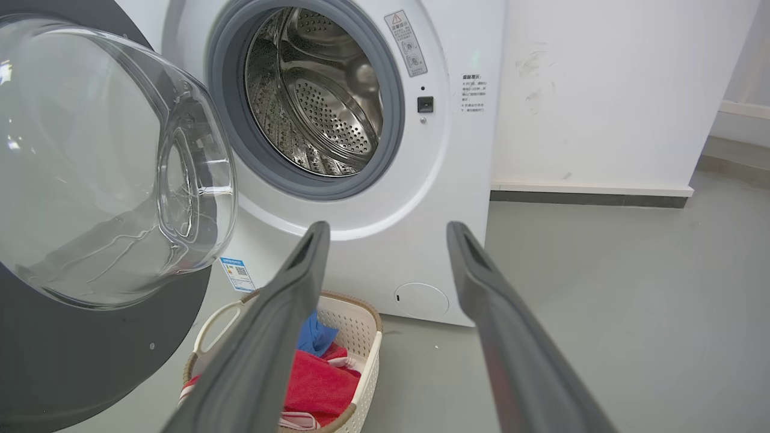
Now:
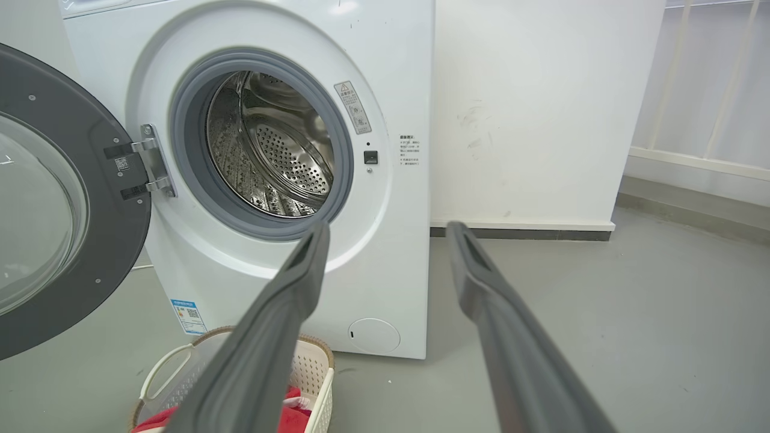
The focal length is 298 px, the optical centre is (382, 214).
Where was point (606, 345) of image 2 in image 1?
[679, 323]
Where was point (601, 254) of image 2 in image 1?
[672, 222]
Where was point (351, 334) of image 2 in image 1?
[397, 298]
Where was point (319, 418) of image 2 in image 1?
[368, 381]
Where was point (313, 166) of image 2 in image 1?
[354, 123]
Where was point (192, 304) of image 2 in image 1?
[240, 262]
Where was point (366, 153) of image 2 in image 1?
[419, 99]
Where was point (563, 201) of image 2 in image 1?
[634, 161]
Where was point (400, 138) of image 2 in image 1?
[463, 79]
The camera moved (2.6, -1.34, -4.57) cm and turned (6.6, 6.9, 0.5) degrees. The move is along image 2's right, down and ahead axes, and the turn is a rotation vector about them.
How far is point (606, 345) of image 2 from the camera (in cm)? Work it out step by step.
In image 1: (679, 323)
Lens distortion: too large to triangulate
Depth by eye ≈ 69.2 cm
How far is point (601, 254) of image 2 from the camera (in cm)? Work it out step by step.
In image 1: (672, 222)
Lens distortion: too large to triangulate
Depth by eye ≈ 101.6 cm
